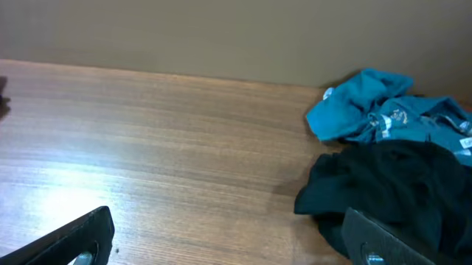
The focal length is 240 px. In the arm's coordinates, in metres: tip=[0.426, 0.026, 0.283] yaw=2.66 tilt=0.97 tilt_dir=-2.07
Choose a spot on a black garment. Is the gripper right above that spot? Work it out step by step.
Black garment: at (400, 179)
Going straight down, the gripper lands at: (229, 258)
Gap right in the picture ≈ 0.217 m
Gap up in the picture ≈ 0.085 m
Picture right, in the arm's axes = (cos(yaw), sin(yaw)) = (cos(2.66), sin(2.66)) = (-0.886, 0.463)
Picture up, in the arm's axes = (-sin(yaw), cos(yaw)) = (-0.463, -0.886)
Move = gap right × picture right + gap up × picture up = 0.217 × (-0.886, 0.463) + 0.085 × (-0.463, -0.886) = (-0.232, 0.025) m
New position = tip + move = (0.426, 0.026) + (-0.232, 0.025) = (0.194, 0.051) m
Length of the move = √((-0.232)² + 0.025²) = 0.233 m
Lined up (within 0.02 m)? 0.233 ≥ 0.02, so no
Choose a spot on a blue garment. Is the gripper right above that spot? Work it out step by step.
Blue garment: at (367, 113)
Going straight down, the gripper lands at: (229, 258)
Gap right in the picture ≈ 0.250 m
Gap up in the picture ≈ 0.237 m
Picture right, in the arm's axes = (cos(yaw), sin(yaw)) = (cos(2.66), sin(2.66)) = (-0.886, 0.463)
Picture up, in the arm's axes = (-sin(yaw), cos(yaw)) = (-0.463, -0.886)
Move = gap right × picture right + gap up × picture up = 0.250 × (-0.886, 0.463) + 0.237 × (-0.463, -0.886) = (-0.331, -0.094) m
New position = tip + move = (0.426, 0.026) + (-0.331, -0.094) = (0.095, -0.068) m
Length of the move = √((-0.331)² + (-0.094)²) = 0.344 m
Lined up (within 0.02 m)? 0.344 ≥ 0.02, so no
